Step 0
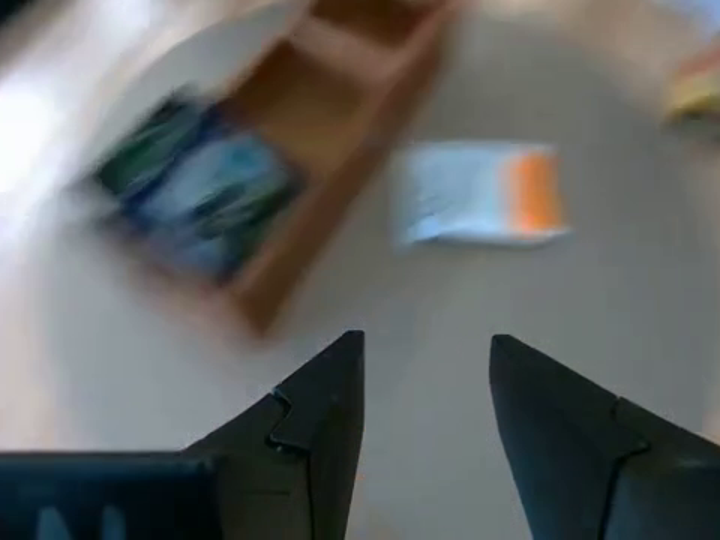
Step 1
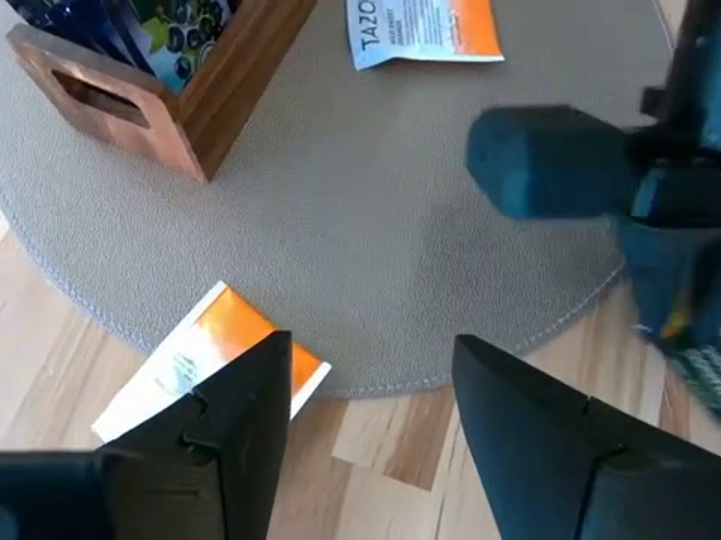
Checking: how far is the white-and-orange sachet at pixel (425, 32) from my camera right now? 10.5 inches.
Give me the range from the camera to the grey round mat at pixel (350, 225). 9.3 inches.
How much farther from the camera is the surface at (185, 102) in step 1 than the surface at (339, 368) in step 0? 4.3 inches.
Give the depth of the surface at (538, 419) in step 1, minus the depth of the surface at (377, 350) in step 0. -6.7 inches.
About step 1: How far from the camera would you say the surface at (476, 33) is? 10.6 inches.
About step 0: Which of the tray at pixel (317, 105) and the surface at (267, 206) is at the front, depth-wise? The surface at (267, 206).
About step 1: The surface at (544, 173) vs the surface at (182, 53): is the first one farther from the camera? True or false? False.
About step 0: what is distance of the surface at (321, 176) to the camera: 9.1 inches.
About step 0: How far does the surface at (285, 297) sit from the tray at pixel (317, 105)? 5.1 inches.
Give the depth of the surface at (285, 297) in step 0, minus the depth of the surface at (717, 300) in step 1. 1.7 inches.
